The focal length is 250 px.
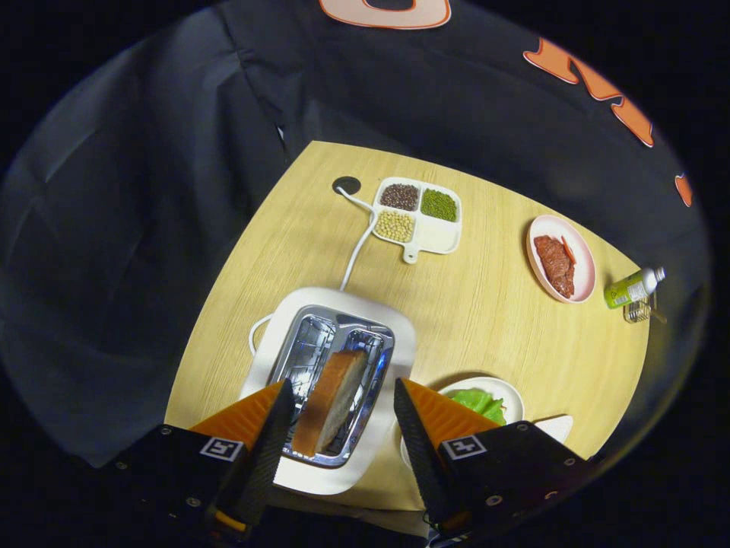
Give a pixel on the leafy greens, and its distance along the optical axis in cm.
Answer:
[479, 402], 28.5 cm

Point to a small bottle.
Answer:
[635, 287]

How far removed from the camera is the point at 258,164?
70.8 cm

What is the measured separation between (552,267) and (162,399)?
1.213 metres

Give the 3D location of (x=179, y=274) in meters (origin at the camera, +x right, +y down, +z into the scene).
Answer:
(-0.585, -0.006, 0.632)

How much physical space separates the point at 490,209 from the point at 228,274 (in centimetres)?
52.6

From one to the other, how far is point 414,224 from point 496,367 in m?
0.307

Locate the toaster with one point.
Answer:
(329, 358)

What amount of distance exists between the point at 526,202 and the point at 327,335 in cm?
55.8

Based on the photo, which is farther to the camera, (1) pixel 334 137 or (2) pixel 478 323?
(1) pixel 334 137

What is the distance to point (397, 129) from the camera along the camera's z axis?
56.6cm

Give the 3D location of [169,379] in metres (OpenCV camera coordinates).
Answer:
(-0.681, 0.420, 0.596)

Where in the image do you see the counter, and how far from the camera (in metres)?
(483, 304), 0.376 metres

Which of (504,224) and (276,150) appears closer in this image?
(504,224)

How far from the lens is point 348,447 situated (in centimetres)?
14.8

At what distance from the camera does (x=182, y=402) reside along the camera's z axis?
290mm

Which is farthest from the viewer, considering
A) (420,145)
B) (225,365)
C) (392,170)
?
(420,145)

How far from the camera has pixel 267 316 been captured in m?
0.360

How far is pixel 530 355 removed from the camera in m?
0.339

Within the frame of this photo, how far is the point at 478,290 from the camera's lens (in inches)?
15.20

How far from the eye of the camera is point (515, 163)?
1.560 feet
